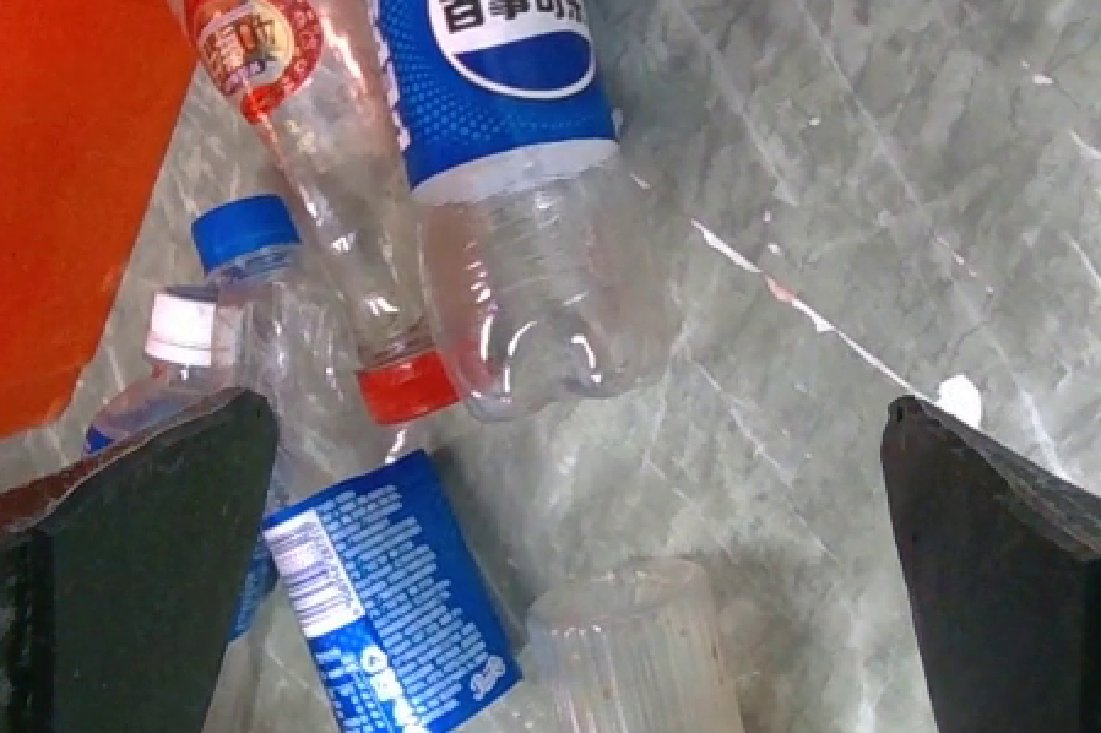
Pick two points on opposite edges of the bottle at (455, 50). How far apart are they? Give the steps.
True span ≈ 5.5 cm
Edges: (384, 66), (585, 21)
Apparent span = √((585 - 384)² + (66 - 21)²) = 206 px
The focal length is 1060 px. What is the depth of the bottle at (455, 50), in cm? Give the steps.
Depth = focal length · true span / apparent span = 1060 · 5.5 / 206 = 28.3 cm
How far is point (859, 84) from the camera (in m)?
0.284
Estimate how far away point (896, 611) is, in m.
0.292
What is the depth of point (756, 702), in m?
0.311
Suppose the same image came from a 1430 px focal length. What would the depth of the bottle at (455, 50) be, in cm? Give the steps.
Depth = focal length · true span / apparent span = 1430 · 5.5 / 206 = 38.2 cm
